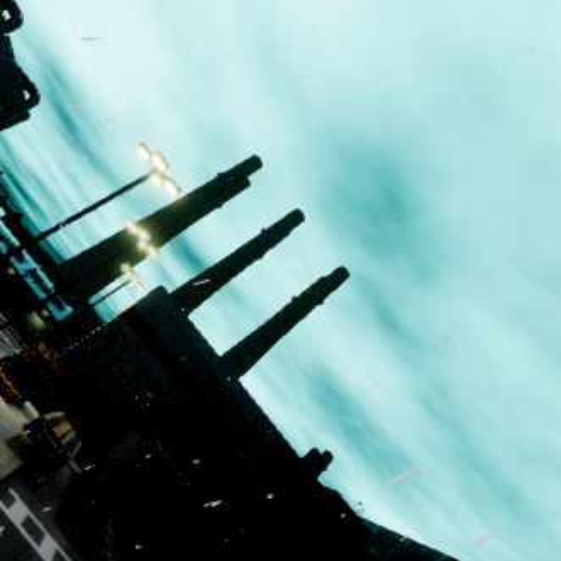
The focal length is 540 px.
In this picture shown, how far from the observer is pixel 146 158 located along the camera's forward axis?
75.4 feet

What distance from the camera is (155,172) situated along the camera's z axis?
22.9 metres

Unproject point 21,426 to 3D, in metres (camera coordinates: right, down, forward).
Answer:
(-11.85, 6.49, 29.73)

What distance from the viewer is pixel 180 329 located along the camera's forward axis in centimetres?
4361

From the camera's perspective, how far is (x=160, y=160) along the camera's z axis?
21.8 m

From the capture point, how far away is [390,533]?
35.8 m

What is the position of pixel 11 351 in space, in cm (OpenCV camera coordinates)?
(-2413, 577, 5726)

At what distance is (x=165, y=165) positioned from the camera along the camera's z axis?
860 inches

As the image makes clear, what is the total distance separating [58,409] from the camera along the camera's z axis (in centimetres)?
4101

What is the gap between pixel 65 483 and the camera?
102ft

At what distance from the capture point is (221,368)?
4385 centimetres
